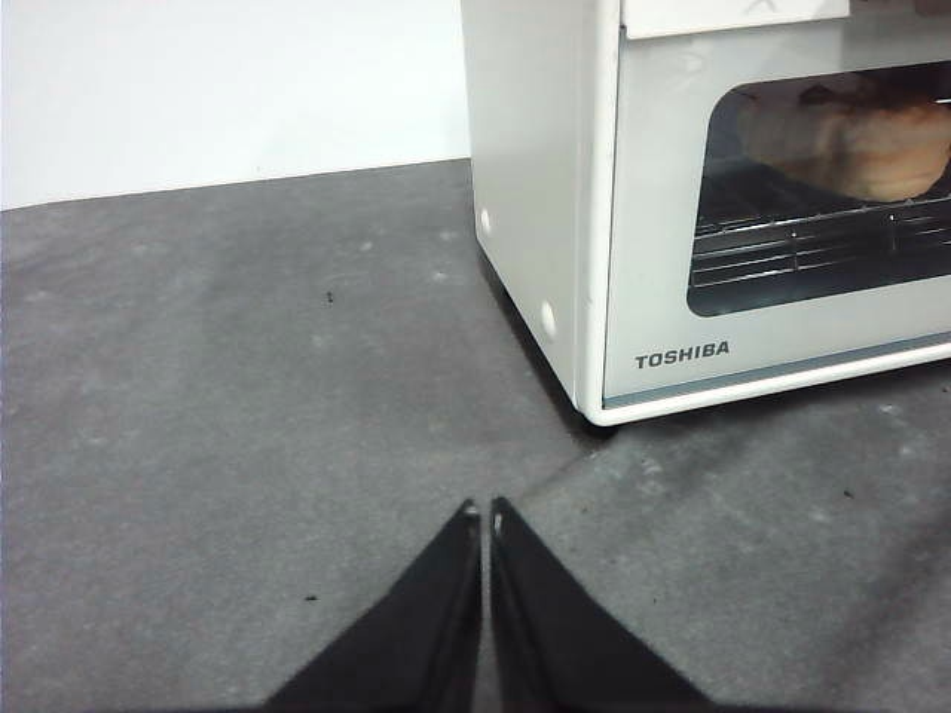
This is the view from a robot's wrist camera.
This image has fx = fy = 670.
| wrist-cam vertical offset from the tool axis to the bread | 0.057 m up. |
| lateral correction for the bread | Right. |
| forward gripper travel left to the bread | 0.183 m. |
